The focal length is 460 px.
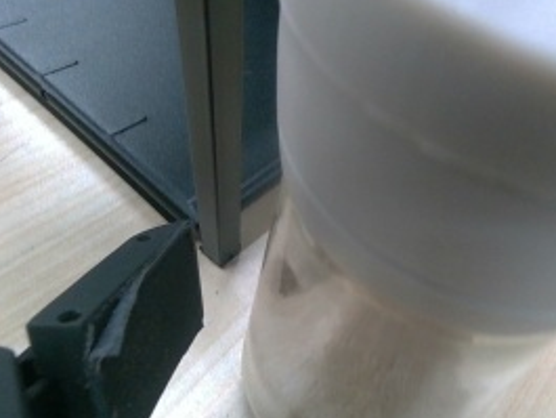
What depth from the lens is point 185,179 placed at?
0.553ft

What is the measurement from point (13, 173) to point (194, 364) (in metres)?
0.10

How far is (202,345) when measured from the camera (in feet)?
0.44

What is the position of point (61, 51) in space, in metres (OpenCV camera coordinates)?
(-0.090, -0.067, 0.209)

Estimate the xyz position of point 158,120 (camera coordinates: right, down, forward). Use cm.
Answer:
(-4.5, -3.4, 18.5)

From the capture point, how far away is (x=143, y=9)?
0.773 ft

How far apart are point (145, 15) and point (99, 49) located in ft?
0.11

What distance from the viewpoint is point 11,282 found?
0.15 metres

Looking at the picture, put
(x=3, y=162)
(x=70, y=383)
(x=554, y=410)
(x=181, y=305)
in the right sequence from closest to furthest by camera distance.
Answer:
(x=70, y=383)
(x=181, y=305)
(x=554, y=410)
(x=3, y=162)

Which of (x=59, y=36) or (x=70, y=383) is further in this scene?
(x=59, y=36)

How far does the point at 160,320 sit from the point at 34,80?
156 millimetres

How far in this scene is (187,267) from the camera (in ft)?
0.29

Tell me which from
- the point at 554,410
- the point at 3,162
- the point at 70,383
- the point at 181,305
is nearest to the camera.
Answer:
the point at 70,383

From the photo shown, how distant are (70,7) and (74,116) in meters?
0.08

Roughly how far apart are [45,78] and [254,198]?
102mm

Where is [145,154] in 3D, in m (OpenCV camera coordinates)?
(-0.047, -0.020, 0.175)

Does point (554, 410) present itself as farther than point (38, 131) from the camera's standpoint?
No

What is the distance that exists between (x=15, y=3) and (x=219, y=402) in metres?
0.21

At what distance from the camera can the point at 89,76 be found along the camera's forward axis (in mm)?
199

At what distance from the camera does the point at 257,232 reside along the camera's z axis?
6.64 inches

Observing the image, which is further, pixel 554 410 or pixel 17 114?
pixel 17 114

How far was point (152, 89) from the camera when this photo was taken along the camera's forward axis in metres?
0.20

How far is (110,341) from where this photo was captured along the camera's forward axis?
65mm
